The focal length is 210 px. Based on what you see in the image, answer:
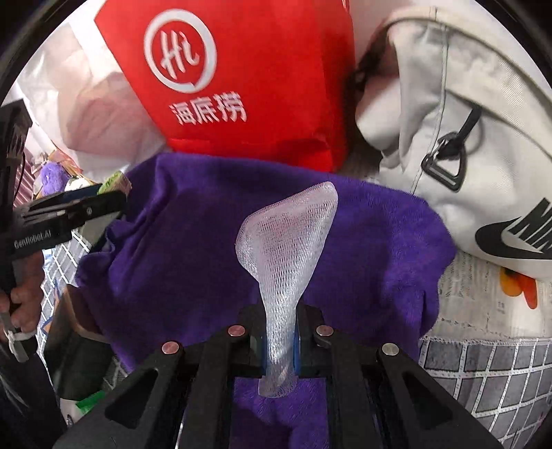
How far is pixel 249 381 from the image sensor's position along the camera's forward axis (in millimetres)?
122

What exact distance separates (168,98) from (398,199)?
0.761ft

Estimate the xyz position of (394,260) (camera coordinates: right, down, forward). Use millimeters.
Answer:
(79, 17, 130)

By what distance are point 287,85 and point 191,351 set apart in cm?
16.0

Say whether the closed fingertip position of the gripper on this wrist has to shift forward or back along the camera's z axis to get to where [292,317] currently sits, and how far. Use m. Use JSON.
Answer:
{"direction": "back", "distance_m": 0.036}

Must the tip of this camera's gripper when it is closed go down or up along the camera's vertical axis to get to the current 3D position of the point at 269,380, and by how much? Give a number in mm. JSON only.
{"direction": "down", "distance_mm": 33}

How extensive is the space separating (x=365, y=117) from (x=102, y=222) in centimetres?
23.7

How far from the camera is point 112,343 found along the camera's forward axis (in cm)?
14.6

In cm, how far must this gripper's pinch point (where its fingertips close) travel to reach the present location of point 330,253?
5.3

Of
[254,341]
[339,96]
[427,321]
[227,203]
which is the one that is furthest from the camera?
[227,203]

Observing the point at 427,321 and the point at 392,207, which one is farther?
the point at 392,207

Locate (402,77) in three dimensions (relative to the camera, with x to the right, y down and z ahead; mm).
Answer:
(81, -104, 94)

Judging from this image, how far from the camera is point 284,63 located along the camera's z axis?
0.341 feet

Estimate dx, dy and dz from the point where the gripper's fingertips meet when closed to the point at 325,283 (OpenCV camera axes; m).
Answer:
(0.032, -0.001, 0.022)

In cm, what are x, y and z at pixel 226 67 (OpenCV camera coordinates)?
(-4.0, -12.3, 11.6)

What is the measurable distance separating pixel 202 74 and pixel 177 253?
0.547 feet

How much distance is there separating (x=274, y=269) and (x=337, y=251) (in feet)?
0.240

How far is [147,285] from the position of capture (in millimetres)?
183

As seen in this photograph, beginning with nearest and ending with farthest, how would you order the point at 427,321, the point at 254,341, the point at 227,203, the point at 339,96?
the point at 254,341
the point at 427,321
the point at 339,96
the point at 227,203

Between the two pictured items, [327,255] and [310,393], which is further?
[327,255]

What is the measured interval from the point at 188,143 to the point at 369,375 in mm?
266

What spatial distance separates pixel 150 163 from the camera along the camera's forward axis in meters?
0.241

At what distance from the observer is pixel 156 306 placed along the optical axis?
0.169 metres

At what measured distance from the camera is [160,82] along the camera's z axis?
5.60 inches

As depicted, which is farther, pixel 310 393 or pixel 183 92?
pixel 183 92

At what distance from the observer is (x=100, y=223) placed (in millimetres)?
135

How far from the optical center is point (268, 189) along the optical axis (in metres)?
0.190
